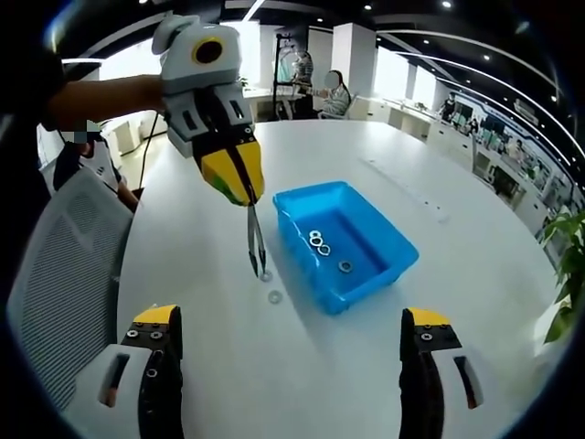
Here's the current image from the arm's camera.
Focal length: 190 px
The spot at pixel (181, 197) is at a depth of 34.0 cm.
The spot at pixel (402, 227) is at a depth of 29.9 cm.
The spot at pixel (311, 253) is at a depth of 18.8 cm.
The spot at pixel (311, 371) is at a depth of 14.4 cm.
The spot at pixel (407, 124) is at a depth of 241.3 cm.
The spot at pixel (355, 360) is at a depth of 15.1 cm.
